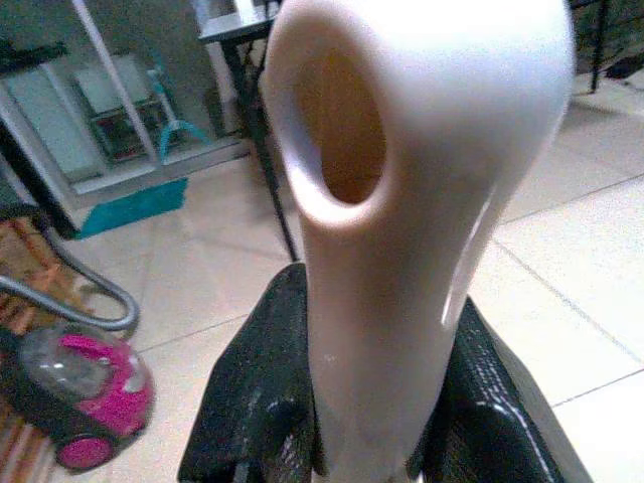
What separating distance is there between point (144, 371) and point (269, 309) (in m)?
1.01

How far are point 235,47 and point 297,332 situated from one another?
993 millimetres

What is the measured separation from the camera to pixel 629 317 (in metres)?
0.84

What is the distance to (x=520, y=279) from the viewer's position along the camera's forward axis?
3.232 feet

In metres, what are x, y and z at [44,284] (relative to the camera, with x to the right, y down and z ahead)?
(-0.707, 0.106, 1.029)

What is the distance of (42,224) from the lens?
107.8cm

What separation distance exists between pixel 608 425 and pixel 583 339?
178 millimetres

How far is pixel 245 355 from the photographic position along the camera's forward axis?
0.06 meters

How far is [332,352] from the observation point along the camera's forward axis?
0.183ft

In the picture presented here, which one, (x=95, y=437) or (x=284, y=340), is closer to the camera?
(x=284, y=340)

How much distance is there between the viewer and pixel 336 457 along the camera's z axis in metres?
0.07

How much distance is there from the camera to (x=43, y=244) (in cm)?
112.6

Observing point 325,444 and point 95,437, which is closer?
point 325,444

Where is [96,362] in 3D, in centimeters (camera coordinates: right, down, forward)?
(-47.5, 24.8, 84.5)

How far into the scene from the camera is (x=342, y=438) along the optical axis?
0.06 meters

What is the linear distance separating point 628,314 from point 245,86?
978 mm
